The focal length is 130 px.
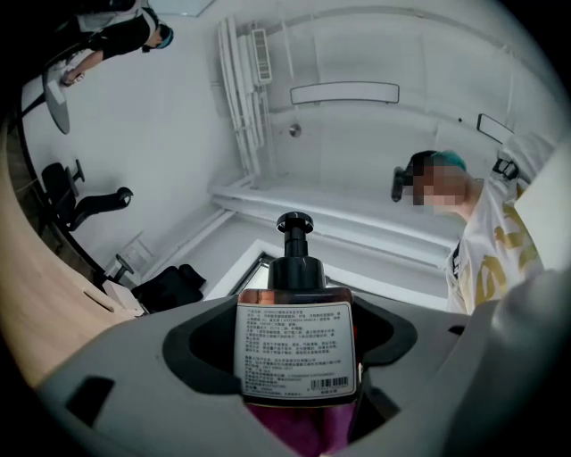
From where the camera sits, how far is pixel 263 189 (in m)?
2.398

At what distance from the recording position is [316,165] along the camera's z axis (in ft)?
7.182

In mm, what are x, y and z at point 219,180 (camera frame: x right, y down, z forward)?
(-1230, -839, 2094)

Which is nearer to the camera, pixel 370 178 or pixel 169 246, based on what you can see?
pixel 169 246

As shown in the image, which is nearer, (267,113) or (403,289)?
(403,289)

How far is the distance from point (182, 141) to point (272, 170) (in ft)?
5.211

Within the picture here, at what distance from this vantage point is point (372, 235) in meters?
1.090

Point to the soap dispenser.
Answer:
(295,344)

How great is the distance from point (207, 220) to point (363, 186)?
8.077ft

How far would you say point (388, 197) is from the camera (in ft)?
6.044

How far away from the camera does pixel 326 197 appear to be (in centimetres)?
198.5

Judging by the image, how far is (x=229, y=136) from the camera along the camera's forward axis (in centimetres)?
196.9

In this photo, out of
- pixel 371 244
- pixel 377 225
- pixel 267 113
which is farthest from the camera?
pixel 267 113

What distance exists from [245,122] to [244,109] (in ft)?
0.660

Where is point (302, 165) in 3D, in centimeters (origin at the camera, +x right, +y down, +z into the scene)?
(20.3, -115.9, 231.0)

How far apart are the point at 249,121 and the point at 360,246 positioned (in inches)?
89.77

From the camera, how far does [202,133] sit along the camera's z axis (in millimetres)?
1544

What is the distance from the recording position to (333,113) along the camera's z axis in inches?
60.93
